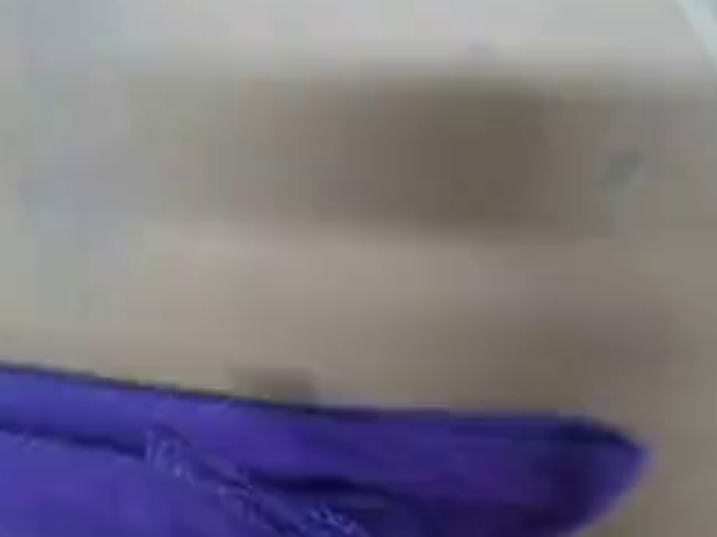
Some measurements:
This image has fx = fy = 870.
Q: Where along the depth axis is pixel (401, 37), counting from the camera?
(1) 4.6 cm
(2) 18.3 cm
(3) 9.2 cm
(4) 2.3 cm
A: 2
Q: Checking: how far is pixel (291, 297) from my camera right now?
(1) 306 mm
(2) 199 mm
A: 2
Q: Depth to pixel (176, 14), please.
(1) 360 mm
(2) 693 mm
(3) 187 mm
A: 3
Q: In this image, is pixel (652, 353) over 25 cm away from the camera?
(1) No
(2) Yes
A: 1
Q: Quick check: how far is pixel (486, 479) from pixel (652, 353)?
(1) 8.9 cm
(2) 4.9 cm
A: 2
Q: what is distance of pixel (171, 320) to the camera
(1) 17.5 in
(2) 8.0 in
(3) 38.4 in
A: 2
